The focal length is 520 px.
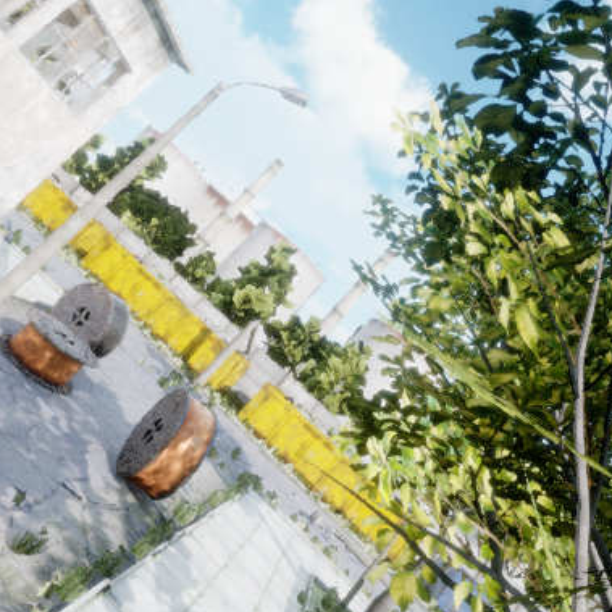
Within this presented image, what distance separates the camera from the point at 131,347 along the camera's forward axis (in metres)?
23.7

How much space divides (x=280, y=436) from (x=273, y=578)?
16.7 m

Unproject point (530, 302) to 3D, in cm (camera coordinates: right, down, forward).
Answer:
(108, -2, 246)

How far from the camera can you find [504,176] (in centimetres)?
250

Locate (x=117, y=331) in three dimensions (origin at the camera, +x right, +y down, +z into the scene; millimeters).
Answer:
(-5400, 666, 15178)

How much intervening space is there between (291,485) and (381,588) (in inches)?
240

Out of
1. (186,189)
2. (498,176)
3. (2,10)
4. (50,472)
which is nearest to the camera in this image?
(498,176)

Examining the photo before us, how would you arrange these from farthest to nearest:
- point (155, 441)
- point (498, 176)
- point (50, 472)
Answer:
1. point (155, 441)
2. point (50, 472)
3. point (498, 176)

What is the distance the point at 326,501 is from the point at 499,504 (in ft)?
87.9

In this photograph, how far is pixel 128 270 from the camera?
3264cm

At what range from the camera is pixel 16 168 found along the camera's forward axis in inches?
692

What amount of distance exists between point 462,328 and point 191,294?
35.9 m

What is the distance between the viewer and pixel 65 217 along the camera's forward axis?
33.8m

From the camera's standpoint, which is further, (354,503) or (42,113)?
(354,503)

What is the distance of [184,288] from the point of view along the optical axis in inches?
1568

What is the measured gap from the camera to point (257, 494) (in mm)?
18996

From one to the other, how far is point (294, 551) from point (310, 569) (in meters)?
0.68

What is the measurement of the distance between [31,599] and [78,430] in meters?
5.43

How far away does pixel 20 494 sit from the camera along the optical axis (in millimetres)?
7599

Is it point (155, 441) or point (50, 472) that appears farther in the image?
point (155, 441)

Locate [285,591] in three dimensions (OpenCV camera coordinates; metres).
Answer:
(-0.47, 6.71, 13.04)

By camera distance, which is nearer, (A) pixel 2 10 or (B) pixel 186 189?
(A) pixel 2 10

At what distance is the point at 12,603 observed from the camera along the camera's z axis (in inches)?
239
